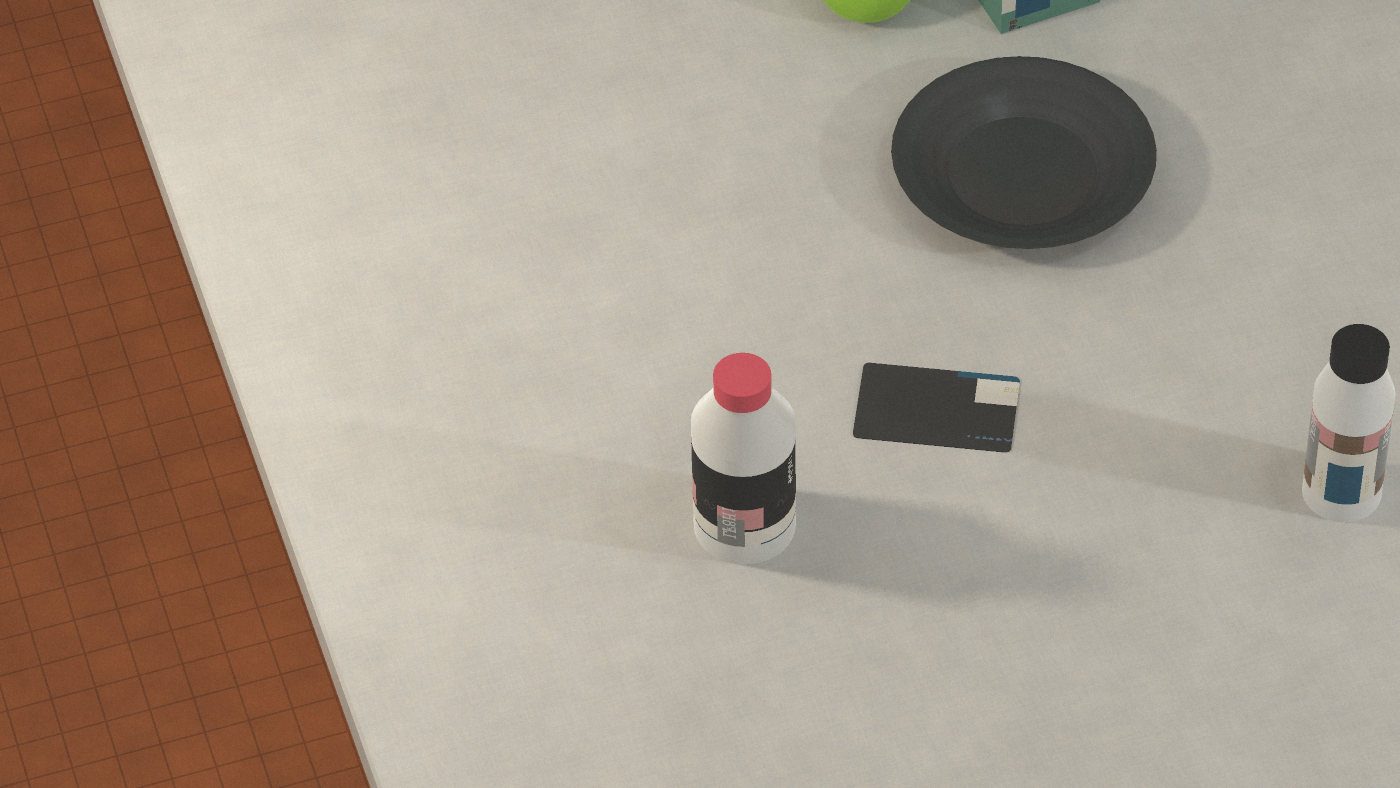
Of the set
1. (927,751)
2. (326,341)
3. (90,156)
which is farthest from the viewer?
(90,156)

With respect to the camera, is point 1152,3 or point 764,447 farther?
point 1152,3

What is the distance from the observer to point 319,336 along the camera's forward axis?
269.1 cm

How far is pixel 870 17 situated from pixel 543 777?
0.556 metres

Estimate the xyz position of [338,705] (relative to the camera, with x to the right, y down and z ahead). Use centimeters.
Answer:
(-26.5, 22.9, 357.9)

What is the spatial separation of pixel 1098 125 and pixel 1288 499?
0.282 m

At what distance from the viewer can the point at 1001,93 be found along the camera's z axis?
9.146ft

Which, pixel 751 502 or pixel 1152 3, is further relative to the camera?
pixel 1152 3

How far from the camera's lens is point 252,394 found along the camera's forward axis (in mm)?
2664

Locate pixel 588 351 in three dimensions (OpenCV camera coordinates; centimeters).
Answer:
(-6.1, -2.3, 268.0)

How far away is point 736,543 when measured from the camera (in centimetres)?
256.8

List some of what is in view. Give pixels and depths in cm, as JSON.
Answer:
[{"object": "bottle", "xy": [743, 464], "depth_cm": 251.8}]

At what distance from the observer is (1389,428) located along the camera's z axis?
255.2cm

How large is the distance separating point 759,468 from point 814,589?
0.278ft

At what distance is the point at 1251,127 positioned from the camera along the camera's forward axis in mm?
2782

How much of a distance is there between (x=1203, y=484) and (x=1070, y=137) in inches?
10.24

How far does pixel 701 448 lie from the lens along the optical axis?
2.525m

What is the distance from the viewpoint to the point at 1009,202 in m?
2.742
